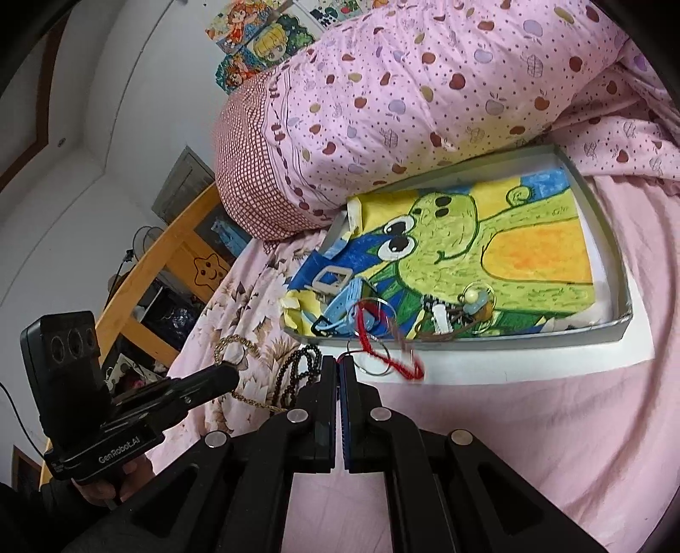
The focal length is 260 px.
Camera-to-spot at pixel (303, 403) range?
About 9.6 centimeters.
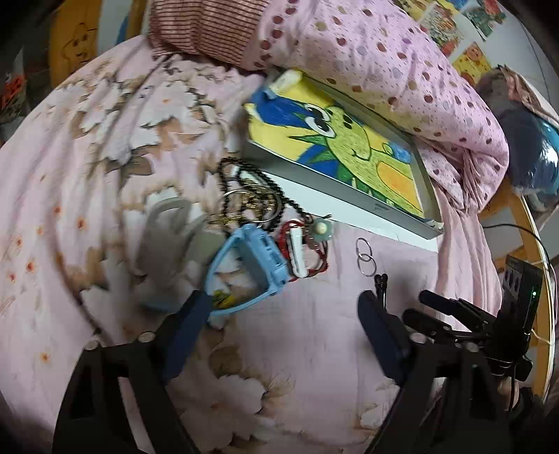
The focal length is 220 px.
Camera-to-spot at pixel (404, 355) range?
About 6.1 centimeters.
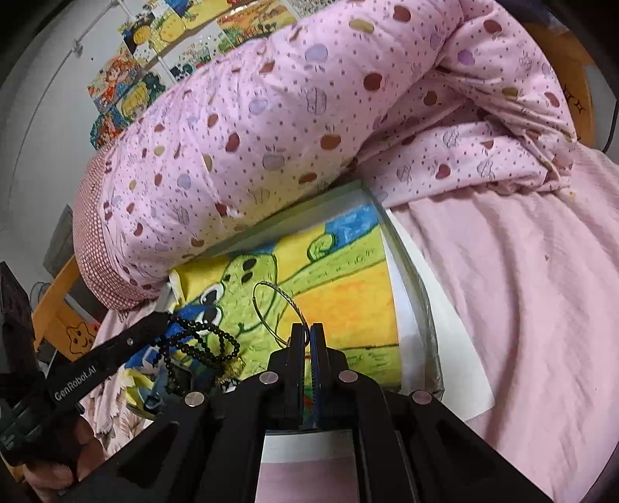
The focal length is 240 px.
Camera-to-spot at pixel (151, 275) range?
About 32.0 centimeters.
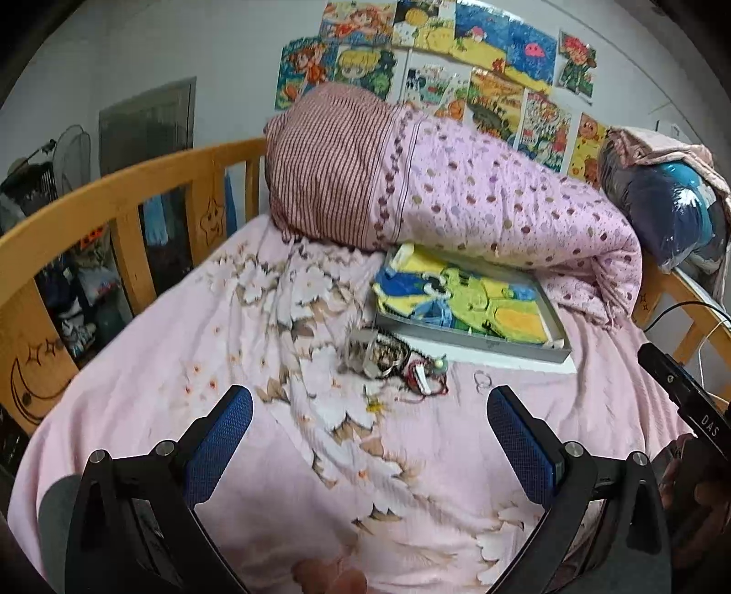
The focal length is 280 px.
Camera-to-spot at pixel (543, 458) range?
About 6.0 centimeters.
